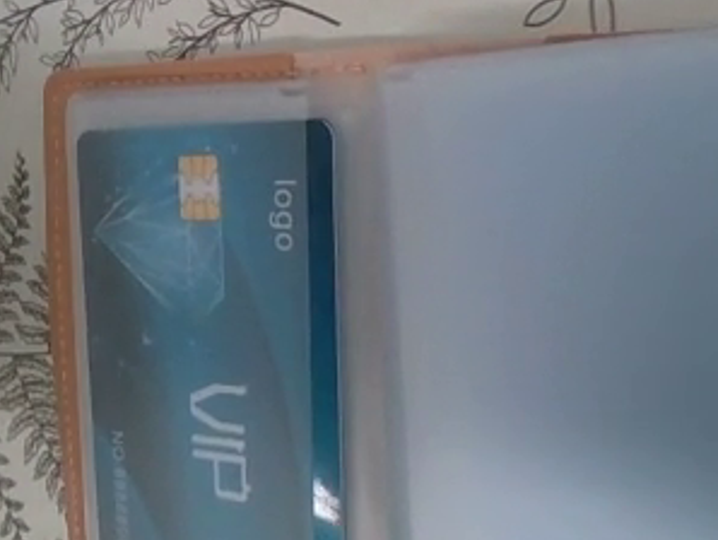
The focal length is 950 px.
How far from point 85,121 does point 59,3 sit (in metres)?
0.027

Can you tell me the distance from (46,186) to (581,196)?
11.6 cm

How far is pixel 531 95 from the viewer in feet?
0.418

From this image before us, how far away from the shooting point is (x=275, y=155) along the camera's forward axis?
155 mm

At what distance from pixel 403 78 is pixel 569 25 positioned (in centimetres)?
2.5

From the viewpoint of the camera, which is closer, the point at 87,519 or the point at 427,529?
the point at 427,529

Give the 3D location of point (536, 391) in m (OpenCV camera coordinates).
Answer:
(0.025, 0.017, 0.133)

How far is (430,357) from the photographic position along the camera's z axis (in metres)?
0.143

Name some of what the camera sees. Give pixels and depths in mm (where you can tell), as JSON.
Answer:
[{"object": "teal credit card", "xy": [208, 367], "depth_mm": 166}, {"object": "pale-blue clear plastic sleeves", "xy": [622, 343]}]

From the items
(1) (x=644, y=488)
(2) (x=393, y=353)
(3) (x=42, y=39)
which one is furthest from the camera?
(3) (x=42, y=39)

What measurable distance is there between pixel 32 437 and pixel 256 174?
0.088 m

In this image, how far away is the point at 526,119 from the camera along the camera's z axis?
128 millimetres

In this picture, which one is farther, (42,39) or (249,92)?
(42,39)

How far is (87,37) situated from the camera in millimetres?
187

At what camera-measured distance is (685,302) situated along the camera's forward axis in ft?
0.395

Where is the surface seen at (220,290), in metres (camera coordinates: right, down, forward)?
(-0.023, 0.004, 0.163)

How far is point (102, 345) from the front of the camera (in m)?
0.180

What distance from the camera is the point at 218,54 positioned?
170mm
